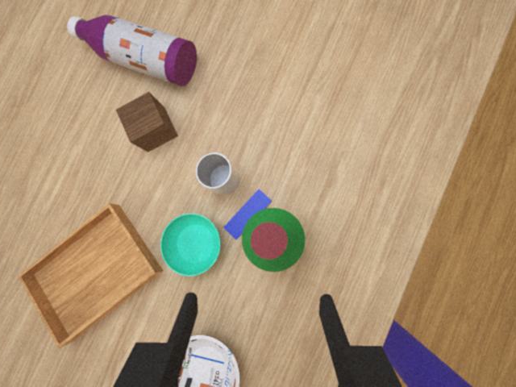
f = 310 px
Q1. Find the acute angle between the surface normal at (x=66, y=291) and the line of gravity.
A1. Around 0°

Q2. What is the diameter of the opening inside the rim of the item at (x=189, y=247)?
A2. Around 8 centimetres

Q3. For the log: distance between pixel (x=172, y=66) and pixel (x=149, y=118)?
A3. Around 8 centimetres

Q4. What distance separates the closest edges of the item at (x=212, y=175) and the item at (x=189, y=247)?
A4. Around 4 centimetres

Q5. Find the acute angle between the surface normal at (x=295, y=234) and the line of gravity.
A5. Around 62°

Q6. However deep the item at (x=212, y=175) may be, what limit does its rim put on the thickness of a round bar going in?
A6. Around 4 centimetres

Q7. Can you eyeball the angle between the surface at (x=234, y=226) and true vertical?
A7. Around 90°

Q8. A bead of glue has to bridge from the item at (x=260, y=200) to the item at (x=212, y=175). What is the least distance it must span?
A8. Around 2 centimetres

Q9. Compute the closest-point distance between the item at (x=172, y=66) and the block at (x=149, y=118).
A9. Around 3 centimetres

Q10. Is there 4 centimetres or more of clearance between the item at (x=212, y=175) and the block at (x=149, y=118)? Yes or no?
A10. Yes

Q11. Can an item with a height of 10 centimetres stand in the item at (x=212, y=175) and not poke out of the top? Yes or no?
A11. No

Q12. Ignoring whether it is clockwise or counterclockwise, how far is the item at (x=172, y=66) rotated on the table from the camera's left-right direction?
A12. Around 22°

